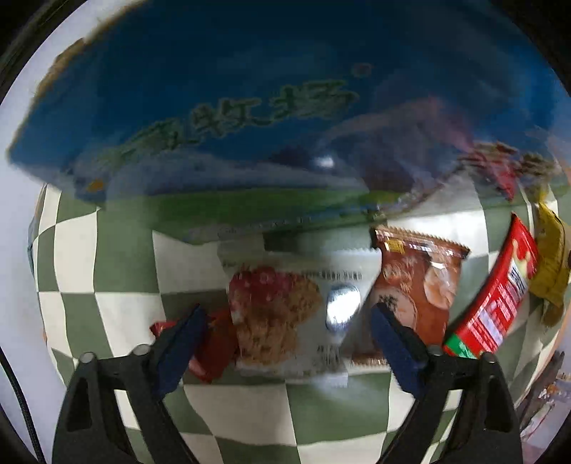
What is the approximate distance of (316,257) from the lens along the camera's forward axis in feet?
0.354

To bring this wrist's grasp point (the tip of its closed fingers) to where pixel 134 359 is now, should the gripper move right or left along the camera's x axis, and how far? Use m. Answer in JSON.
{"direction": "left", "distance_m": 0.057}

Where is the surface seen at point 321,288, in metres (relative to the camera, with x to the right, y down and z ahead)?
(0.017, 0.024, 0.106)

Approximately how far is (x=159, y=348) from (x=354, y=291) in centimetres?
9.5

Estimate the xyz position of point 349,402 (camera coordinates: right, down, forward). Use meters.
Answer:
(0.039, 0.103, 0.106)

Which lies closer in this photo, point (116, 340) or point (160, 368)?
point (160, 368)

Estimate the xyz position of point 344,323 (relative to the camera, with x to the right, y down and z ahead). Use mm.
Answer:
(30, 43, 106)

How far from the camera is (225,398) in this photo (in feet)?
0.352

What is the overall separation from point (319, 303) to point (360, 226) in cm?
4.6

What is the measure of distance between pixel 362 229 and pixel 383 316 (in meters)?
0.047

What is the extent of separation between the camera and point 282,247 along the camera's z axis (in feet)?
0.370

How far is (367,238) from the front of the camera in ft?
0.369

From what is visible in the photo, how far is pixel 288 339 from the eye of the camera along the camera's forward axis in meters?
0.104

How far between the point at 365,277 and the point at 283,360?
6.1 cm

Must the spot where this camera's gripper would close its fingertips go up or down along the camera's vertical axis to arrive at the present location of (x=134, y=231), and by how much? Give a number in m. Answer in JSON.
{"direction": "up", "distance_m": 0.040}

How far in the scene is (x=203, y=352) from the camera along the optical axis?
9.7cm

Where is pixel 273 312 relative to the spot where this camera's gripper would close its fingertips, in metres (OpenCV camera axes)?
(-0.006, 0.001, -0.027)

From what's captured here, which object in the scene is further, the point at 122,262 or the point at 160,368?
the point at 122,262

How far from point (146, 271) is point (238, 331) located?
6.8 centimetres

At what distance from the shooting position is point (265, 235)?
113mm

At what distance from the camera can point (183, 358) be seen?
0.079m

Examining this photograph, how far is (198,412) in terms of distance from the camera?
0.105m

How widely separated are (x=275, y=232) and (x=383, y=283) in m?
0.063

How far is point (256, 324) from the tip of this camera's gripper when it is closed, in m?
0.033
